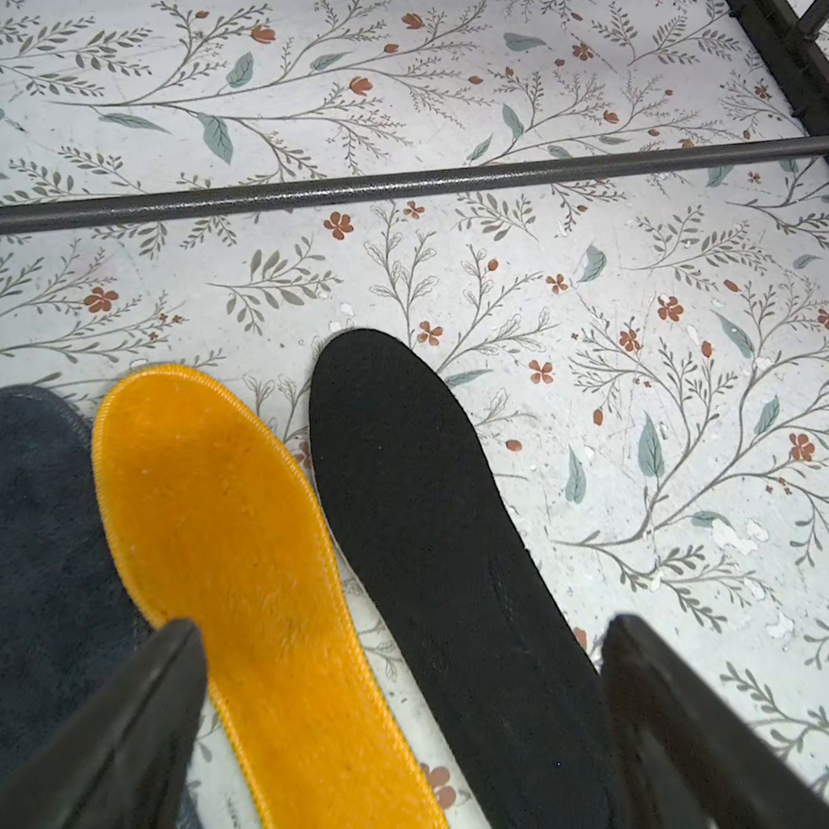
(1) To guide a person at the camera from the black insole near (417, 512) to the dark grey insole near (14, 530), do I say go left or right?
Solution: left
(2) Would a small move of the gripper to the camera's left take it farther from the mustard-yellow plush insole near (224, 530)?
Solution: no
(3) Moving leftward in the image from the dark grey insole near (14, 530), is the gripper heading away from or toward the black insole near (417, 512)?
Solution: away from
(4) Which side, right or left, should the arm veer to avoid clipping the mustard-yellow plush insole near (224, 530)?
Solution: right
